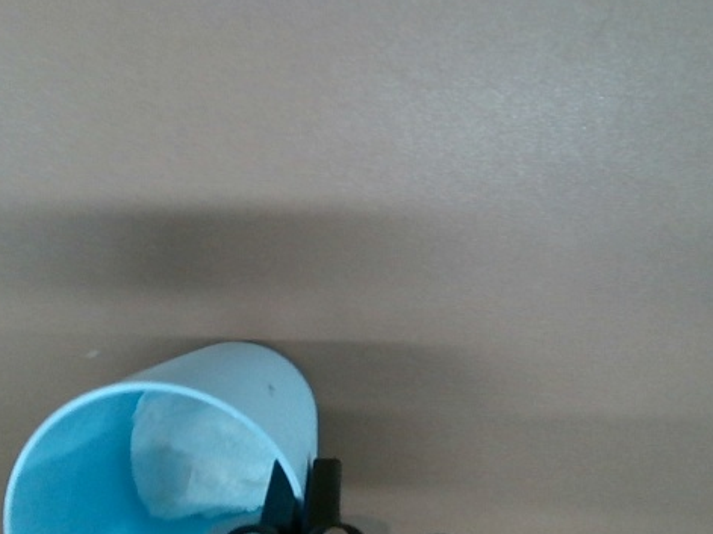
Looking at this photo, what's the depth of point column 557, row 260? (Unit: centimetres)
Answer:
20.6 centimetres
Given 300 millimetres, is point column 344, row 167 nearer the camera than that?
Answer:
yes
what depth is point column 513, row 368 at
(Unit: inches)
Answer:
8.3 inches
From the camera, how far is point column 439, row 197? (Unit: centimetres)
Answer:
20.4 centimetres
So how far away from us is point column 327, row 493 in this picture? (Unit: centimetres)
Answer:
13.8 centimetres
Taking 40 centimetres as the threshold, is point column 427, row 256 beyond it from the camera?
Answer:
no
